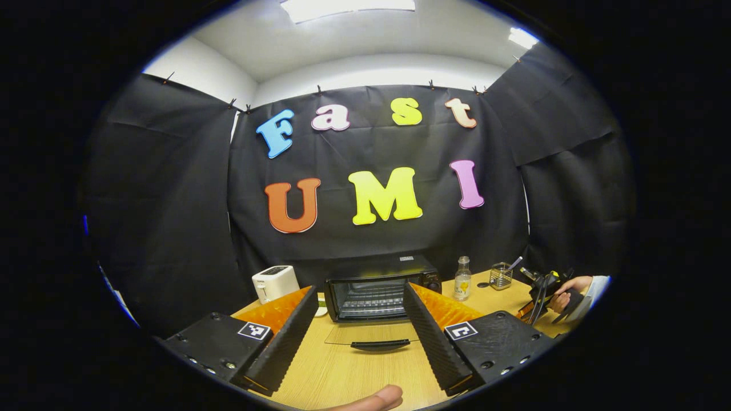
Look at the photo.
Is the white toaster seen at (x=275, y=282) nearer to the point the photo was taken from than the spot at pixel (x=490, y=142)?
A: Yes
B: No
Answer: A
What's farther from the viewpoint: the black electric oven seen at (x=380, y=285) or the small bottle seen at (x=461, y=279)?
A: the small bottle
B: the black electric oven
Answer: B
Determine the distance from the spot at pixel (x=251, y=180) to the small bottle seen at (x=461, y=279).
A: 1824 mm
B: 1087 mm
Answer: B
Tell me how far into the scene the spot at pixel (x=251, y=180) sits, measured from the camera.
A: 849 mm
B: 1632 mm
C: 442 mm
D: 3136 mm
Answer: A
The spot at pixel (x=245, y=120) — depth?
A: 1870 mm
B: 410 mm
C: 192 mm
D: 875 mm
Answer: D
i need the depth for the spot at pixel (x=297, y=145)
A: 1649 mm
B: 898 mm
Answer: B
Please report the distance between the lens and the spot at pixel (x=461, y=180).
A: 253 mm
B: 1458 mm
C: 454 mm
D: 814 mm
Answer: D
